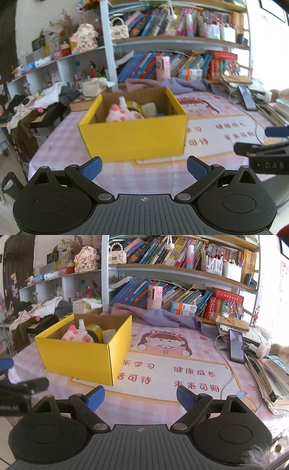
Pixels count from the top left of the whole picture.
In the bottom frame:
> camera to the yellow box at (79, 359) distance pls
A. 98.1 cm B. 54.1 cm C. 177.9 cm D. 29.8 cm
D
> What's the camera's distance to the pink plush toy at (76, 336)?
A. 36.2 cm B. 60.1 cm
A
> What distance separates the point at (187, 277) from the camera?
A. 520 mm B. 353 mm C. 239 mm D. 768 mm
D
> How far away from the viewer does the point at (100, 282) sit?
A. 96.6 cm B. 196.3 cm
A
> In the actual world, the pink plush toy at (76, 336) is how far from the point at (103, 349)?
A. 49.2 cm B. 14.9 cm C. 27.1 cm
B
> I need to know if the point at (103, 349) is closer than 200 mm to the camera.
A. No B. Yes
A
